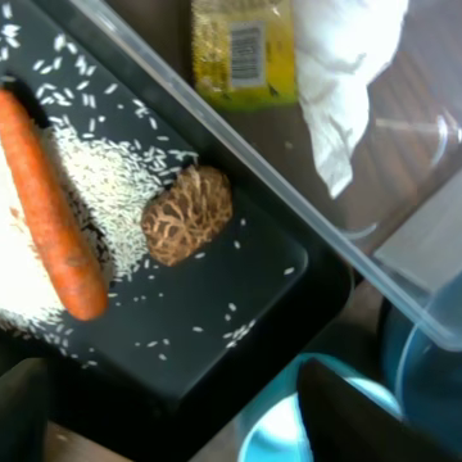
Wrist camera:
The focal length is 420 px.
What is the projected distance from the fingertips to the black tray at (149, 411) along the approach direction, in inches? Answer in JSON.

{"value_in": 5.8}

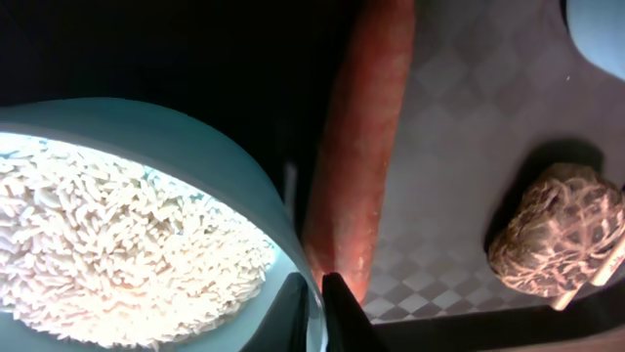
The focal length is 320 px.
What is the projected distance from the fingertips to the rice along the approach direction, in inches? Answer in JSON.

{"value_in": 0.6}

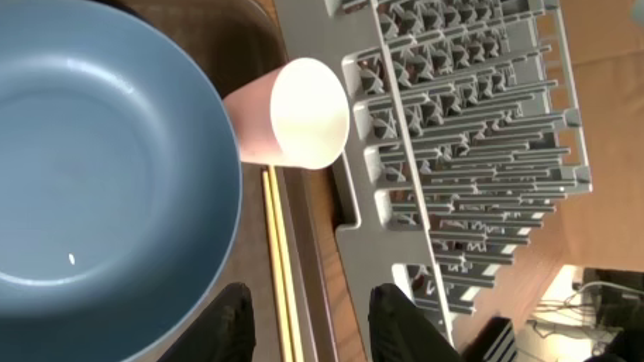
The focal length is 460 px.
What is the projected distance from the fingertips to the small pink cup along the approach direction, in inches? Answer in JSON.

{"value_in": 8.9}

